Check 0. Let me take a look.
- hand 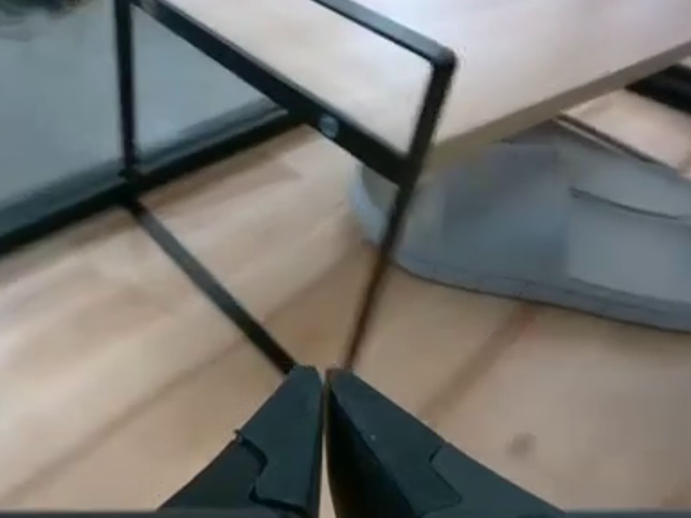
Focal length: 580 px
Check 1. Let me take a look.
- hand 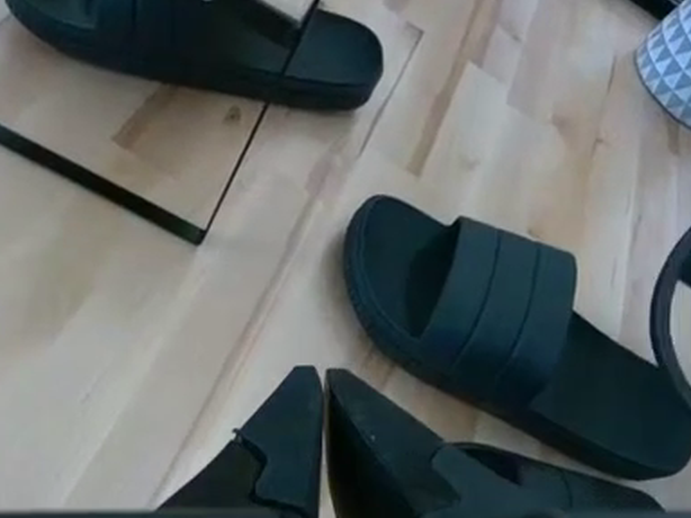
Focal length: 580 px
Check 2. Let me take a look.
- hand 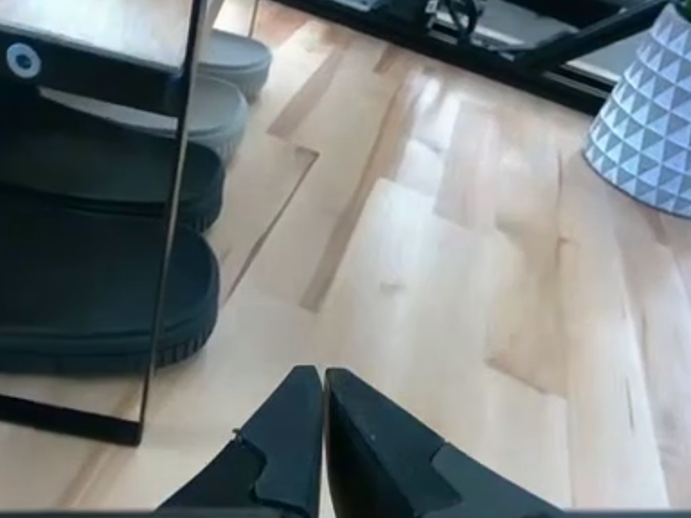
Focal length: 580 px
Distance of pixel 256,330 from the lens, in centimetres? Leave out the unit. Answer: 29.1
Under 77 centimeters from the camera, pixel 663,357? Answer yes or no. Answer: yes
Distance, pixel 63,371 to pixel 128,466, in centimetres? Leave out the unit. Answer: 4.9
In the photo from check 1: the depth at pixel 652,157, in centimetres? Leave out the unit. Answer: 54.9
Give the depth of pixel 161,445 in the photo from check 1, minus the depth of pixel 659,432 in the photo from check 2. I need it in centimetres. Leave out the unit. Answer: -8.0
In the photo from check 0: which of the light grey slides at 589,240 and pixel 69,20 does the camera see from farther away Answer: pixel 69,20
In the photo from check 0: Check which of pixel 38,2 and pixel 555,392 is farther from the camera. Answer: pixel 38,2
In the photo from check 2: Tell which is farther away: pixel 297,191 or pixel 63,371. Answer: pixel 297,191
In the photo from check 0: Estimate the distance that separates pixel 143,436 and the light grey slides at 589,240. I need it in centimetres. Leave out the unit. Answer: 30.1
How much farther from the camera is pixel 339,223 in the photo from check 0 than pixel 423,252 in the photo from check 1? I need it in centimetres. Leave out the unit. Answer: 5.3
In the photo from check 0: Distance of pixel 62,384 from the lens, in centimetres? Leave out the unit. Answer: 27.0
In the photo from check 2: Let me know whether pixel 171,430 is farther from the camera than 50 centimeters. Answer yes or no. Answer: no
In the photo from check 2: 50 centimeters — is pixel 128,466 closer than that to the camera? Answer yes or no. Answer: yes
